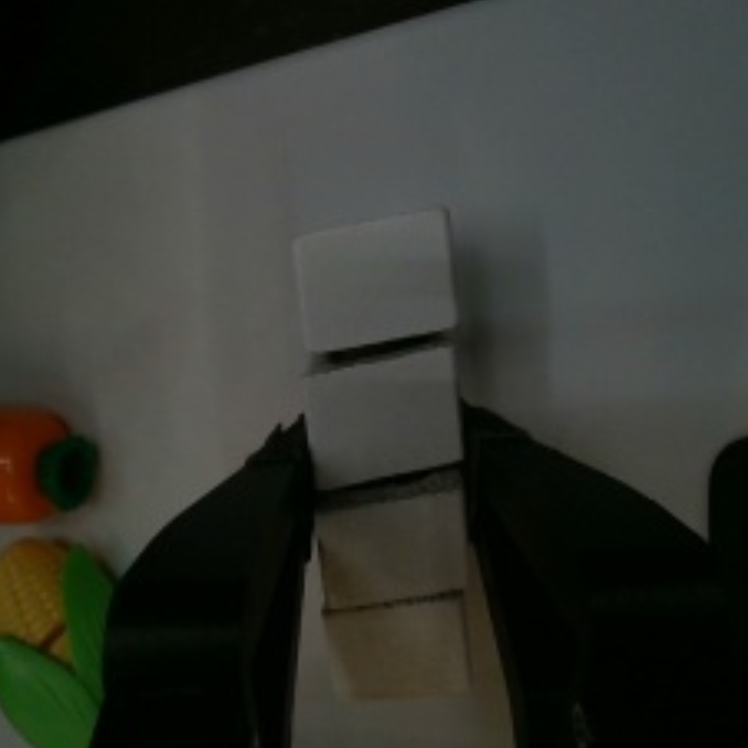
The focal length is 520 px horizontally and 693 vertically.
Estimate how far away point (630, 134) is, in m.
0.132
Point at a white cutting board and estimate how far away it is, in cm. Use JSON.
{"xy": [633, 246], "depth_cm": 13.5}
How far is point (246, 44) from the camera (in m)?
0.167
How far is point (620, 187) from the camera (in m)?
0.134
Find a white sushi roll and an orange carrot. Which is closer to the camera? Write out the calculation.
White sushi roll: pixel (375, 312), depth: about 10.8 cm
Orange carrot: pixel (1, 465), depth: about 18.1 cm
Compare the depths: 10.8 < 18.1
Answer: white sushi roll
